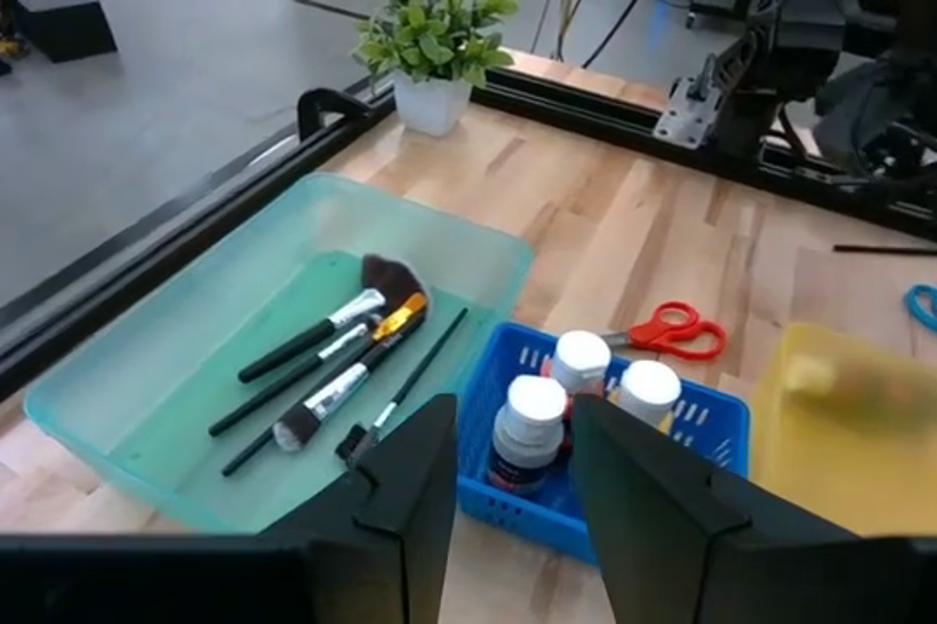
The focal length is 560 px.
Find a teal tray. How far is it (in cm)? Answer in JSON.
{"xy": [127, 401], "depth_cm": 33.6}
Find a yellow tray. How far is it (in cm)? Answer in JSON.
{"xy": [884, 441], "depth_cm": 37.6}
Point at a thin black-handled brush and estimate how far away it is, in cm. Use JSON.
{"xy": [351, 442], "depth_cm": 33.9}
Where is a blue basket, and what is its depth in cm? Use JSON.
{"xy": [543, 519], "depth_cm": 26.9}
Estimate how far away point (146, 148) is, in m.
2.122
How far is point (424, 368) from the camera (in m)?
0.390
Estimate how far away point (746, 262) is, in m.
0.507
